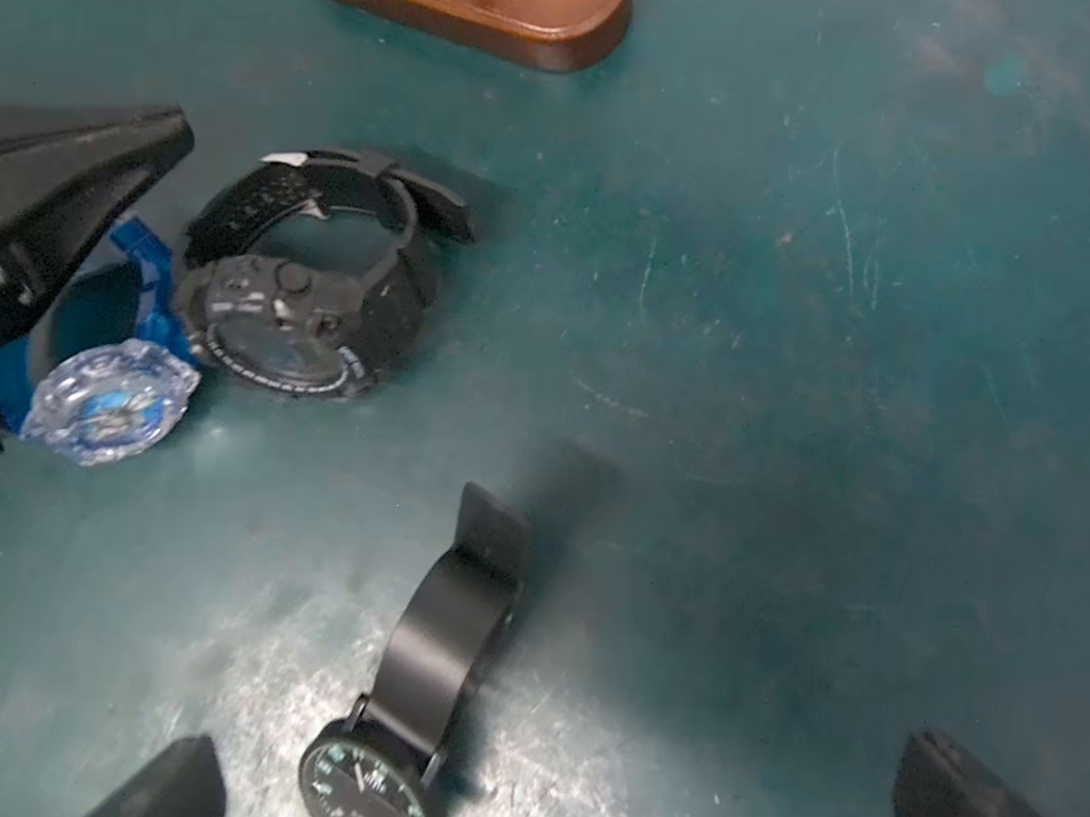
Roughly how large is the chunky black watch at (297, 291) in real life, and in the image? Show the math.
Actual size ≈ 7.4 cm
Endpoints: (247, 379), (377, 153)
Size in the image = √((377 − 247)² + (379 − 153)²) = 261 px
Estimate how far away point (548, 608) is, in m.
0.204
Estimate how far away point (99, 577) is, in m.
0.224
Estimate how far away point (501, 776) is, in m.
0.196
